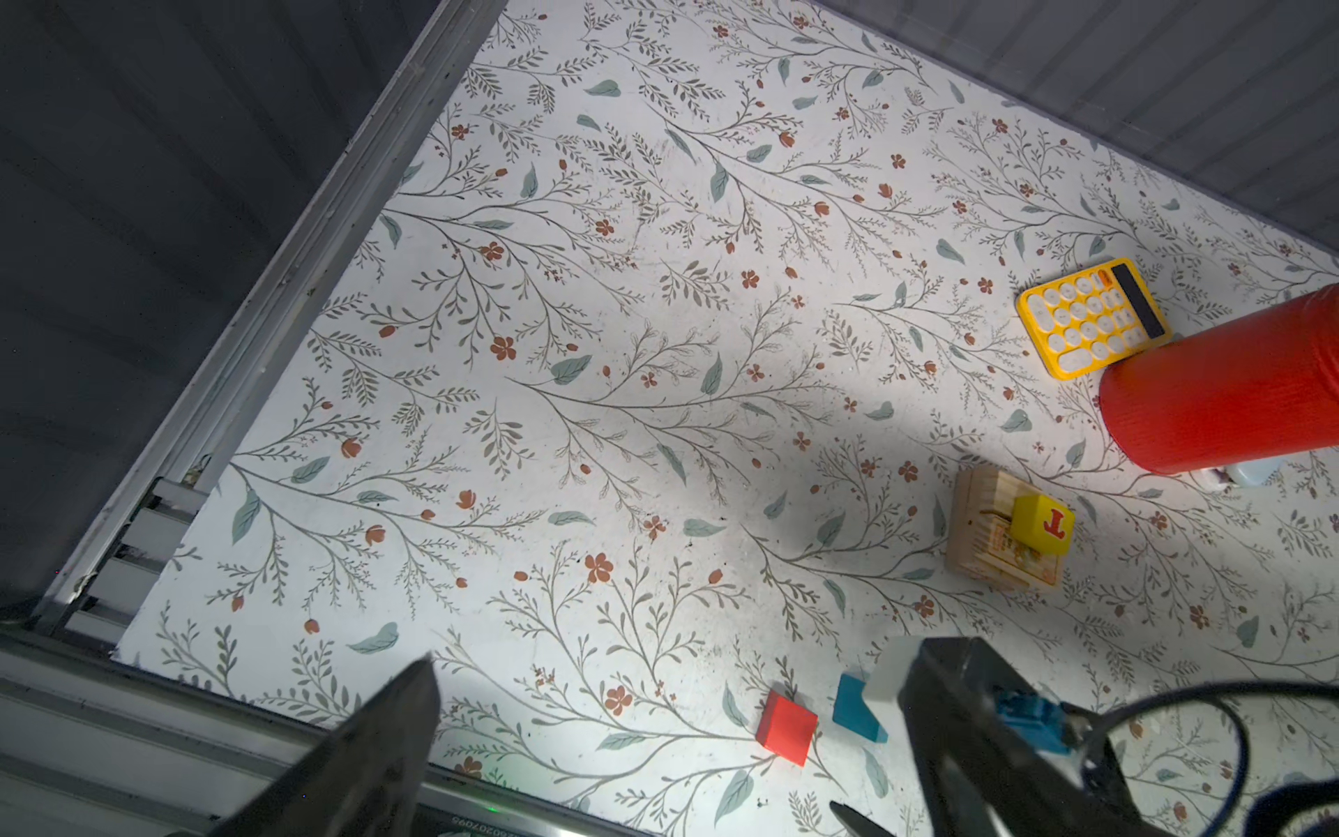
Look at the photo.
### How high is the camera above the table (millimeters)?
approx. 338 mm

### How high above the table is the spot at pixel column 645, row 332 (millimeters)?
approx. 0 mm

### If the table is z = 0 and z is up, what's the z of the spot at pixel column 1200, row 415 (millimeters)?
approx. 64 mm

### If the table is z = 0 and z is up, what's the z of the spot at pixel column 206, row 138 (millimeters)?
approx. 43 mm

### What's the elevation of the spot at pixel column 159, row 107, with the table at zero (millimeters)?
approx. 72 mm

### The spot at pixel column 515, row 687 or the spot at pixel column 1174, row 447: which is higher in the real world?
the spot at pixel column 1174, row 447

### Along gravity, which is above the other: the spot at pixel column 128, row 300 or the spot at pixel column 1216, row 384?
the spot at pixel column 1216, row 384

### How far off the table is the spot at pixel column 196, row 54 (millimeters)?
approx. 74 mm

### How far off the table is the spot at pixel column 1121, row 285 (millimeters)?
approx. 17 mm

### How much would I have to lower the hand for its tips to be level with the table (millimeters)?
approx. 236 mm

